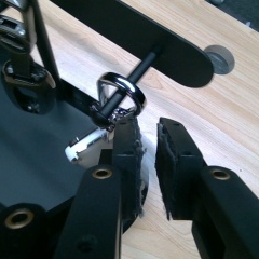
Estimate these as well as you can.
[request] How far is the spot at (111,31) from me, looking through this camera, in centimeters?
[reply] 10.7 cm
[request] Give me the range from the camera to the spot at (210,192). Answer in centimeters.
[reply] 6.5 cm
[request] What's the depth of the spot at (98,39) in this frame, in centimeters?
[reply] 32.2 cm
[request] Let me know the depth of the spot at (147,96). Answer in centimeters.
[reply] 30.6 cm
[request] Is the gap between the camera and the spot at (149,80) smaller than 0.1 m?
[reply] no
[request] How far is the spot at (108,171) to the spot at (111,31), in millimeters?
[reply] 68 mm
